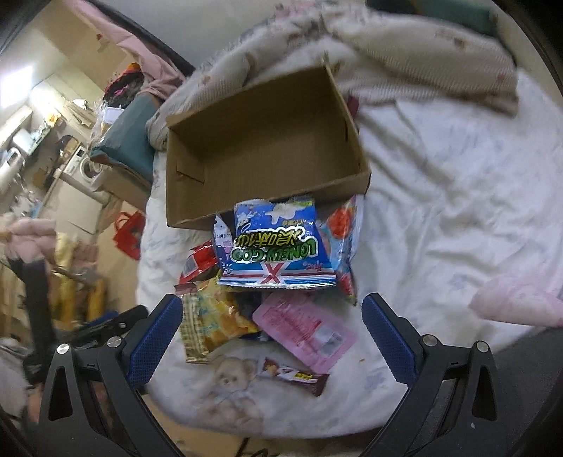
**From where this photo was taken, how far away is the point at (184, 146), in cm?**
34 cm

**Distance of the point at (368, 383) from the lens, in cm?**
17 cm

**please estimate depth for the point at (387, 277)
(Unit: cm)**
22 cm

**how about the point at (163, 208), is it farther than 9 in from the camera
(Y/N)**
Y

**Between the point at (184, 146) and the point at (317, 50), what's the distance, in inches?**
17 in

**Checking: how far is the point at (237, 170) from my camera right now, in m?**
0.36 m

